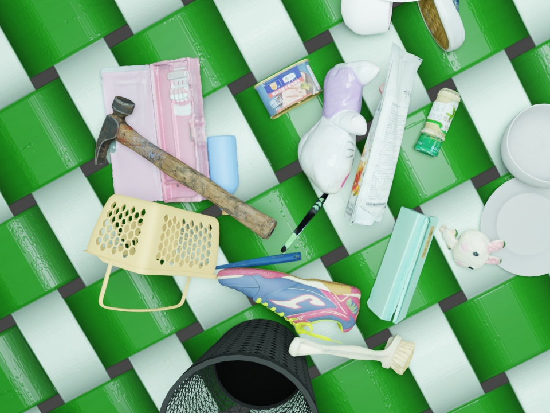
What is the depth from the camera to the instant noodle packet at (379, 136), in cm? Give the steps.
Edges: (408, 53), (362, 224)
Physical size across the view ≈ 27.6 cm
Apparent size = sqrt((408 - 362)^2 + (224 - 53)^2) = 177 px
Focal length ≈ 530 px
Depth = focal length * physical size / apparent size = 530 * 27.6 / 177 = 82.6 cm
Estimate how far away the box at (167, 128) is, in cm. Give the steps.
Edges: (156, 62), (156, 201)
Physical size across the view ≈ 23.1 cm
Apparent size = 201 - 62 = 139 px
Depth = focal length * physical size / apparent size = 530 * 23.1 / 139 = 88.1 cm
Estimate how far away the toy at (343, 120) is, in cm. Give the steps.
Edges: (368, 61), (317, 190)
Physical size across the view ≈ 21.7 cm
Apparent size = sqrt((368 - 317)^2 + (190 - 61)^2) = 139 px
Depth = focal length * physical size / apparent size = 530 * 21.7 / 139 = 82.7 cm
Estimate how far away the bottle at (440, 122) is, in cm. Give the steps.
Edges: (452, 89), (425, 154)
Physical size across the view ≈ 11.6 cm
Apparent size = sqrt((452 - 425)^2 + (154 - 89)^2) = 70 px
Depth = focal length * physical size / apparent size = 530 * 11.6 / 70 = 87.8 cm
